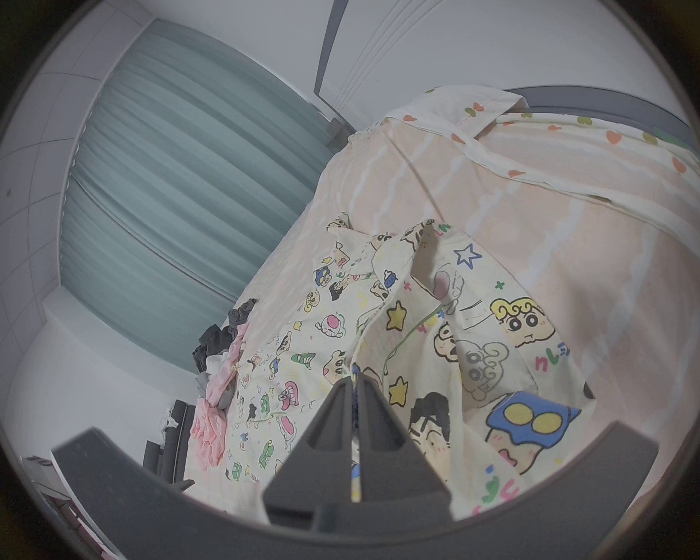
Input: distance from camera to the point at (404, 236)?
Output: Approx. 18.6 cm.
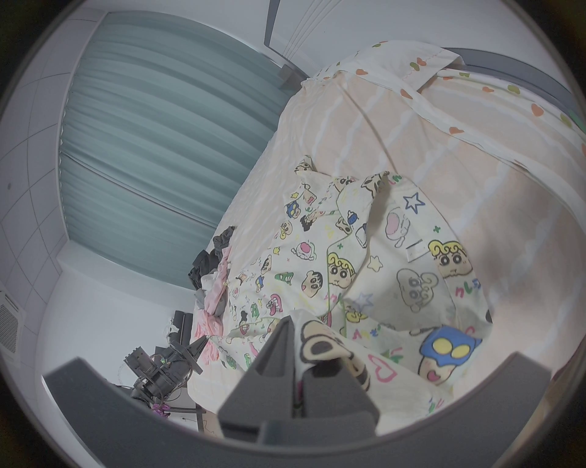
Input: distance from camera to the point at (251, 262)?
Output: Approx. 49.0 cm.
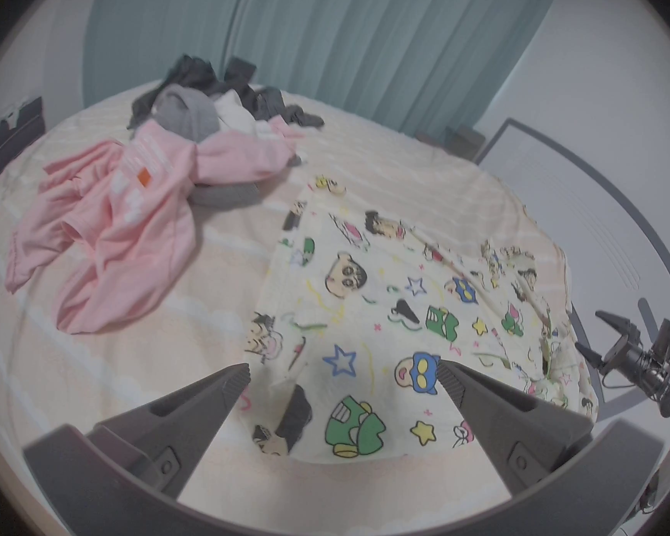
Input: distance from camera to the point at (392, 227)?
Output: Approx. 27.8 cm.
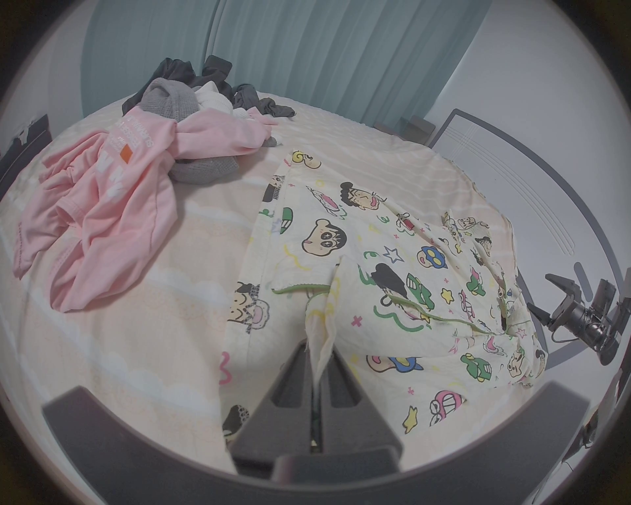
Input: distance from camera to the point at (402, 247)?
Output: Approx. 20.6 cm.
